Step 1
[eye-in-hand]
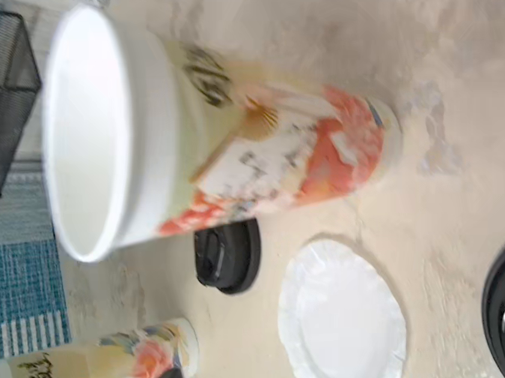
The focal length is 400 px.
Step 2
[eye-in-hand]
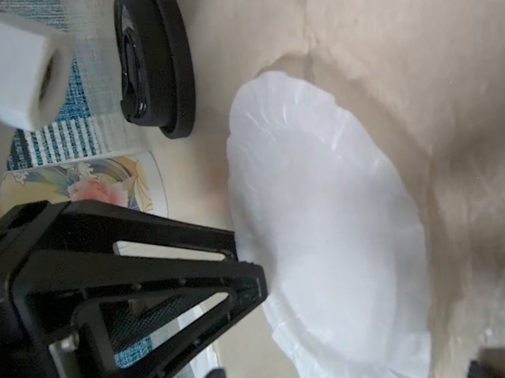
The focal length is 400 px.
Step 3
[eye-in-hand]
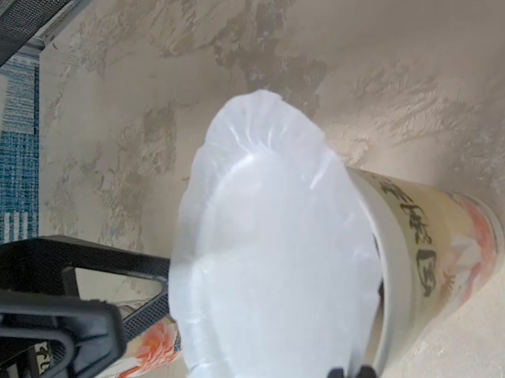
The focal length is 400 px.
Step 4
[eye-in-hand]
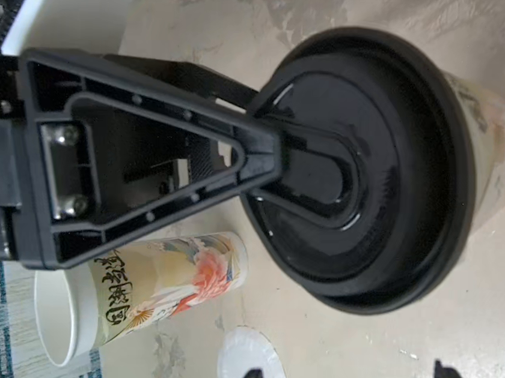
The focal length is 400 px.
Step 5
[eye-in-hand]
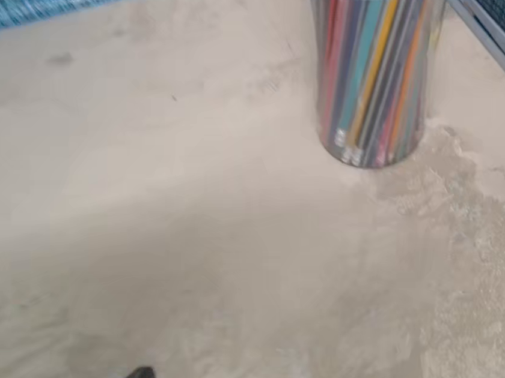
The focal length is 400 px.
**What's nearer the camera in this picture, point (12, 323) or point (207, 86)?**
point (12, 323)

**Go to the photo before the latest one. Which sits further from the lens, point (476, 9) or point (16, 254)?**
point (476, 9)

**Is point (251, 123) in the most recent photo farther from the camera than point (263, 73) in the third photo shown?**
no

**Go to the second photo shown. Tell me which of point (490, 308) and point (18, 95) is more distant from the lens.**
point (18, 95)

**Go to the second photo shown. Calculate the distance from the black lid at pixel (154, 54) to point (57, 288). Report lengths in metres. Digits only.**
0.130

